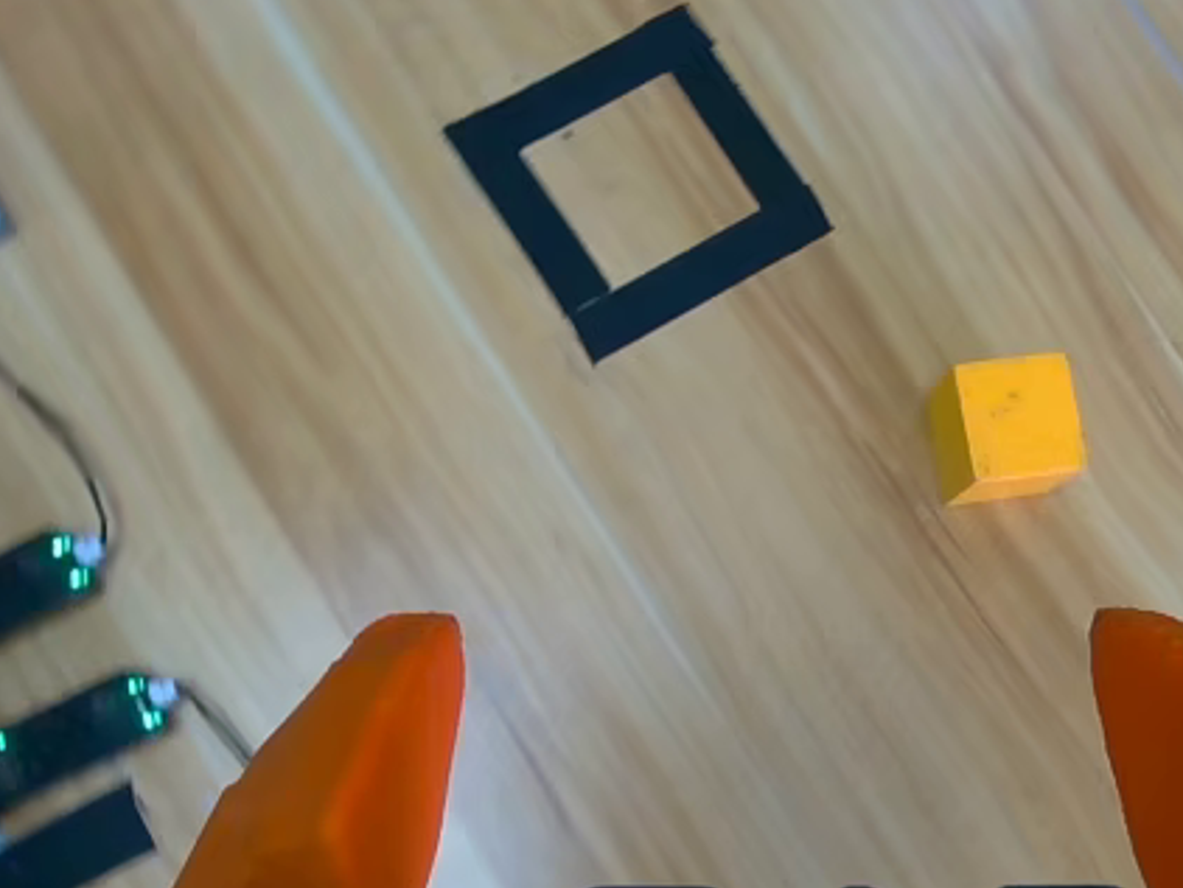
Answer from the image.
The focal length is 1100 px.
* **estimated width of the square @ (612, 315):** 3.9 inches
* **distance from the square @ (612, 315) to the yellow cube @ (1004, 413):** 5.5 inches
